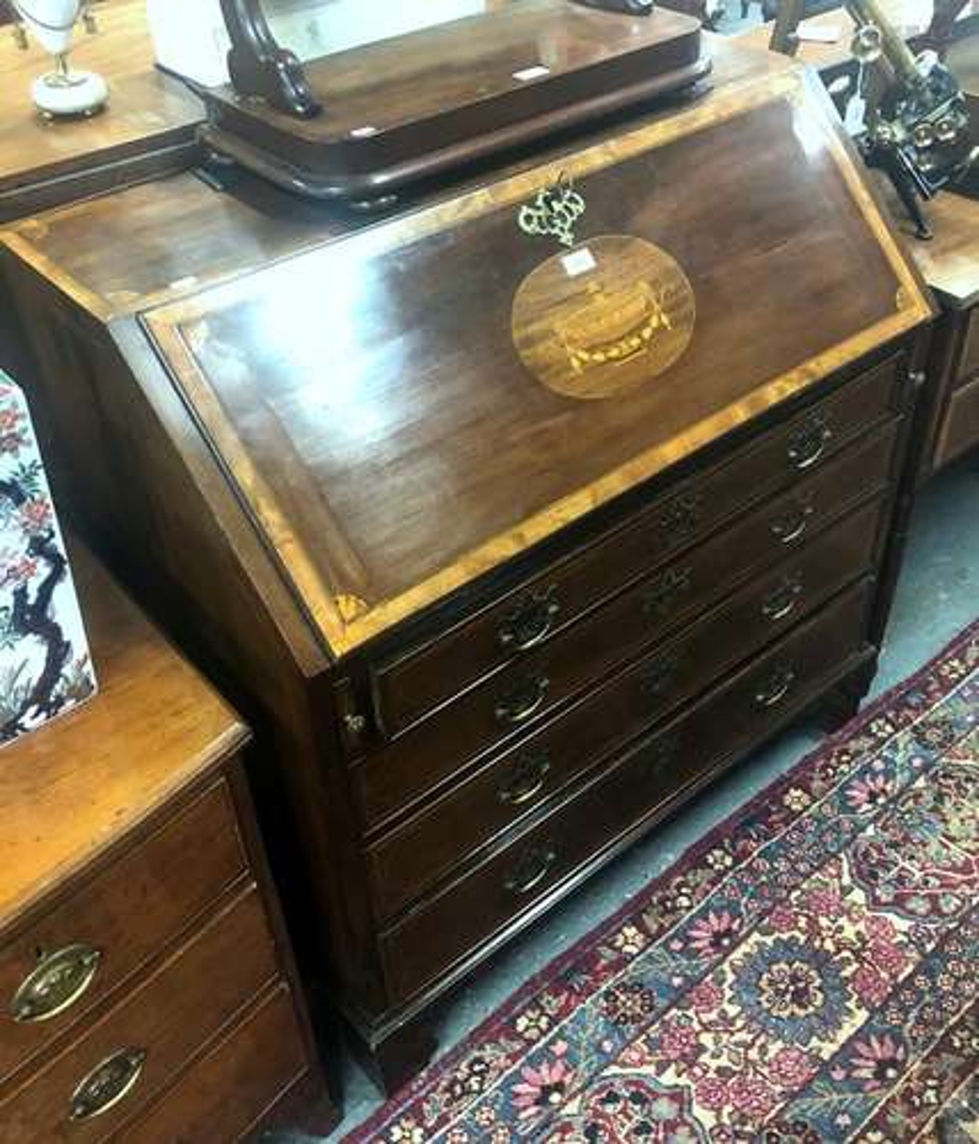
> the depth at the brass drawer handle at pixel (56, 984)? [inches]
~66.9 in
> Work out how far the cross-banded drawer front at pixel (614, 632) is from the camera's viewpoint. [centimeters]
~205.1 cm
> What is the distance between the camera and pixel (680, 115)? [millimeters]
~2014 mm
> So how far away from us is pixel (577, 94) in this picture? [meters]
~1.958 m
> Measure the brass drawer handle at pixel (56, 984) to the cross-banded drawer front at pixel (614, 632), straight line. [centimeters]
~70.9 cm
